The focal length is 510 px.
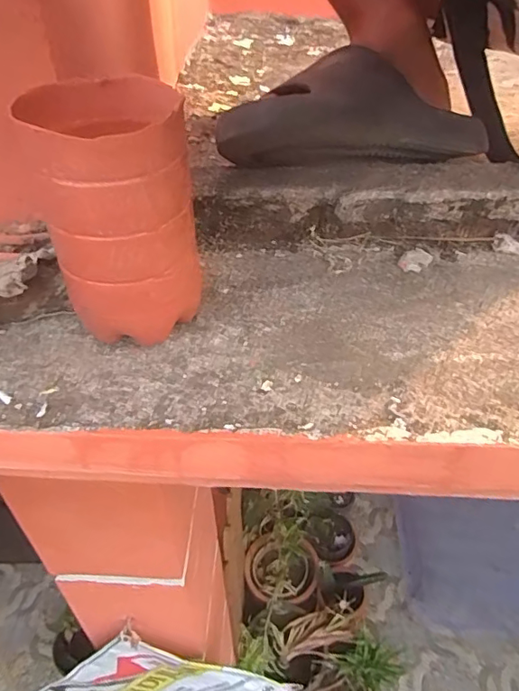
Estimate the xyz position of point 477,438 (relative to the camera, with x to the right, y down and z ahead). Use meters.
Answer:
(0.119, 0.050, 0.277)

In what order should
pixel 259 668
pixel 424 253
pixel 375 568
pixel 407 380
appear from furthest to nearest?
pixel 375 568 → pixel 259 668 → pixel 424 253 → pixel 407 380

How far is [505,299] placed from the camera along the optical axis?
368mm

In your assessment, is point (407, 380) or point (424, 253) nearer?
point (407, 380)

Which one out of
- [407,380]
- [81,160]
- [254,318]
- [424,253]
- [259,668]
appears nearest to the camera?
[81,160]

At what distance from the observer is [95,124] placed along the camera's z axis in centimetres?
29.5

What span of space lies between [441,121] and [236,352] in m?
0.270

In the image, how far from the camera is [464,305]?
36.4 cm

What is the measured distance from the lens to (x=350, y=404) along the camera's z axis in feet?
0.981

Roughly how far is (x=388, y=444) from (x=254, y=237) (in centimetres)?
21.6

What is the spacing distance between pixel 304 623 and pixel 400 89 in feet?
7.424

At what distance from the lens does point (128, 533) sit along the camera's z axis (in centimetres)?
68.6

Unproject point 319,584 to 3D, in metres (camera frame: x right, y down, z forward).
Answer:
(0.268, 1.069, 2.312)

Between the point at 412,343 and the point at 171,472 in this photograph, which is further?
the point at 412,343

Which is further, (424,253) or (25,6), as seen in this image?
(424,253)

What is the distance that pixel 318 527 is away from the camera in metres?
2.567

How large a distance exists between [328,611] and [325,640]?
111 mm

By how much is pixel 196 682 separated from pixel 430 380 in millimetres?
973

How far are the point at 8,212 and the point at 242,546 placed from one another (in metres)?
2.380

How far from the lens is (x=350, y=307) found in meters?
0.362

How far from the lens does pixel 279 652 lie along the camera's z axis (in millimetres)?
2130

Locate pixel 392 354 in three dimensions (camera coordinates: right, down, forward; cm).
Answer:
(8.6, 0.5, 32.8)

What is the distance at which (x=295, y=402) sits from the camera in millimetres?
300
